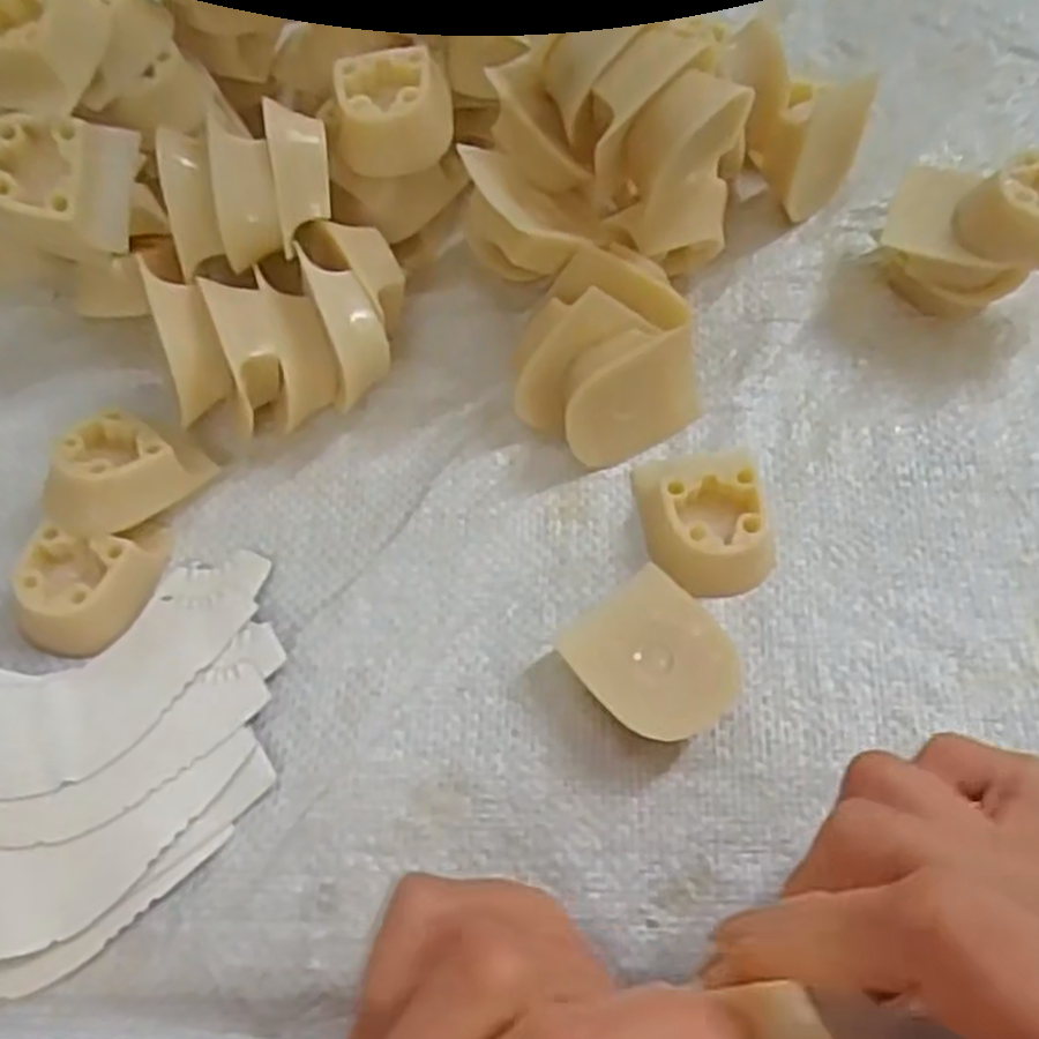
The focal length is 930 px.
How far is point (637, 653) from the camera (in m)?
0.252
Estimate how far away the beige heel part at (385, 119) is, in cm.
29.7
